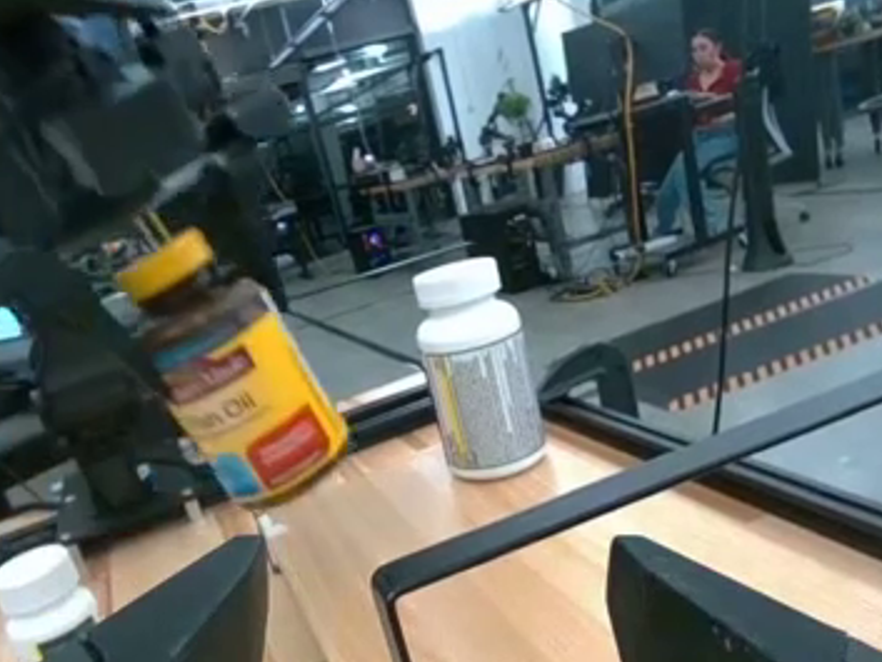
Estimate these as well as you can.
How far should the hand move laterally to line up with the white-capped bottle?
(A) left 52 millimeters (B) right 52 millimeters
(B)
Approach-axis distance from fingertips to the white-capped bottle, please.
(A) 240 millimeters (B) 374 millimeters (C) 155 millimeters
(B)
